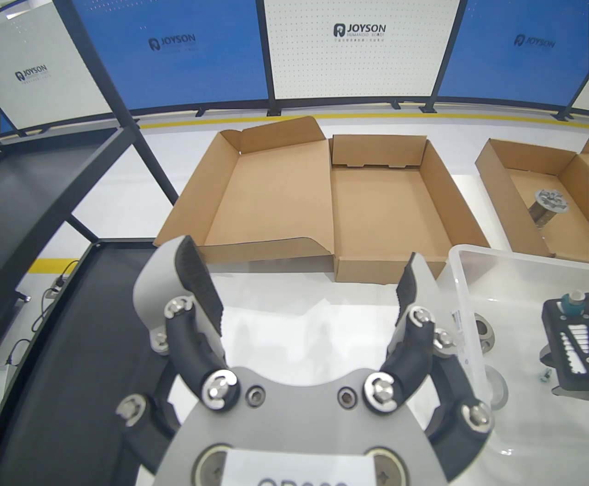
Determine the additional camera distance of pixel <173, 159> over pixel <507, 279>. Use centimeters. Digits only.
117.5
How do pixel <134, 218> and pixel <441, 430> compare, which is closer to the camera?
pixel <441, 430>
How far are pixel <380, 308> and pixel <119, 73> from each other (centimeters)? Digits only.
228.9
